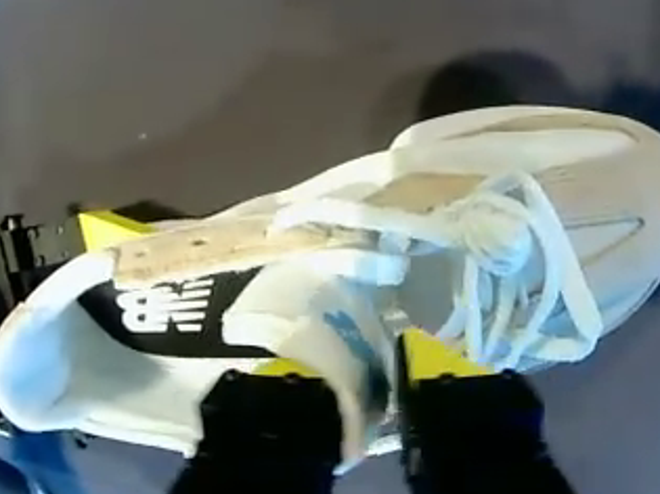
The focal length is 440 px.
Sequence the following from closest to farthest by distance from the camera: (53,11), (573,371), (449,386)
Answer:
(449,386) < (573,371) < (53,11)

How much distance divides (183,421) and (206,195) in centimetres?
11.2

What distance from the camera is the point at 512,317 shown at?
0.357ft

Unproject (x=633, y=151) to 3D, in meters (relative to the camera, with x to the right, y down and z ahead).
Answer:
(0.098, -0.027, 0.116)

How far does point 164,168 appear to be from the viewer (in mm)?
222

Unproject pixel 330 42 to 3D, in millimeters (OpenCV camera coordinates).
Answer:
(-1, -93, 187)

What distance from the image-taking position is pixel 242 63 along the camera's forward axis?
7.83 inches

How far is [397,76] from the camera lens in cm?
18.3

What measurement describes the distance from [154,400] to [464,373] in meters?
0.153

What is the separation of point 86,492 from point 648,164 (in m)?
0.481

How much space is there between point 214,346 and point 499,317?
13.4 centimetres

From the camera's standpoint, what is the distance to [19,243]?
0.625 ft

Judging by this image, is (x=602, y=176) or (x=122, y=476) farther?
(x=122, y=476)

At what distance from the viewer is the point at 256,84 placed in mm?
200

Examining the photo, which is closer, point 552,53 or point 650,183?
point 650,183

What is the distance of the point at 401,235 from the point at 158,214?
0.169m

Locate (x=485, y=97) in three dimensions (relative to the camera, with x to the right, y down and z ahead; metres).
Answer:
(0.068, -0.064, 0.176)

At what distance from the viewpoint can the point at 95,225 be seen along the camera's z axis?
7.23 inches

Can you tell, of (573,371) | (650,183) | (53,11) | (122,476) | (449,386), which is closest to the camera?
(449,386)

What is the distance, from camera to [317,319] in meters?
0.108

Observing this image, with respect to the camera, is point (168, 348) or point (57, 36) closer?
point (168, 348)

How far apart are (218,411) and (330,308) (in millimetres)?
38

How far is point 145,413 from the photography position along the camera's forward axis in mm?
178
